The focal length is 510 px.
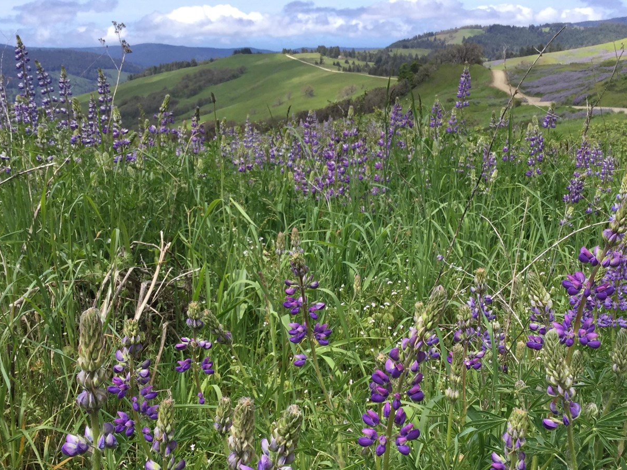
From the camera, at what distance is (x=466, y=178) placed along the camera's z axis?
6424 mm

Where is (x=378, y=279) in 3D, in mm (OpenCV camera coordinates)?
(589, 397, 4562)

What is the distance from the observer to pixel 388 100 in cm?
561

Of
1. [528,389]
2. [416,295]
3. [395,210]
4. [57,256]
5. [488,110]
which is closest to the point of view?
[528,389]

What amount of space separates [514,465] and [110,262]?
3183mm

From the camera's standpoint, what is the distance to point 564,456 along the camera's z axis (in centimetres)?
202

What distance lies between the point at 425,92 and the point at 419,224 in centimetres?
5911

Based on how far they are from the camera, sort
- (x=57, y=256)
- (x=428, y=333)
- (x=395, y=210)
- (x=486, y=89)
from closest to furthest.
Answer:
(x=428, y=333)
(x=57, y=256)
(x=395, y=210)
(x=486, y=89)

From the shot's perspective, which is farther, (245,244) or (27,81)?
(27,81)

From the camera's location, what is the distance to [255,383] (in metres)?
3.29

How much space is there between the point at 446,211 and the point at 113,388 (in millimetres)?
4210

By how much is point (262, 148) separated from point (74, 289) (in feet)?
17.3

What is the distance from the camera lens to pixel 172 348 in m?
3.72

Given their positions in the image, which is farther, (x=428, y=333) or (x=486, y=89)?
(x=486, y=89)

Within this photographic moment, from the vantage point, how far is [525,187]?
529 centimetres

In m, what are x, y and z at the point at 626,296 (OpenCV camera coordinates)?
(2.34, 0.46, 3.67)

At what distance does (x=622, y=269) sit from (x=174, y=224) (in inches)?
153

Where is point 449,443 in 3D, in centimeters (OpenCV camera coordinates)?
(60, 92, 222)

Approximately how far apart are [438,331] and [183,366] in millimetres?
1339

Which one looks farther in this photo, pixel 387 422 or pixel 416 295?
pixel 416 295

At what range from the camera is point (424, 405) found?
2.68 m

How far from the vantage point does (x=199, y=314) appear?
2.53 m

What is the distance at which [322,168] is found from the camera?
6955mm
